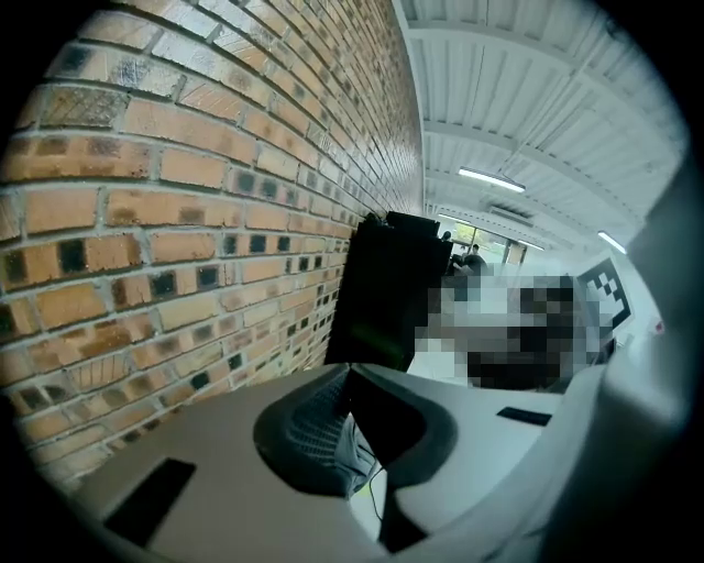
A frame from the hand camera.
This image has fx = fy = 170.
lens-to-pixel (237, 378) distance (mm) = 361
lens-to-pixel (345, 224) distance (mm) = 663
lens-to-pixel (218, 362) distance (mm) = 301
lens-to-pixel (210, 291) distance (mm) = 259
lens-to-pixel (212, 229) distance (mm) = 232
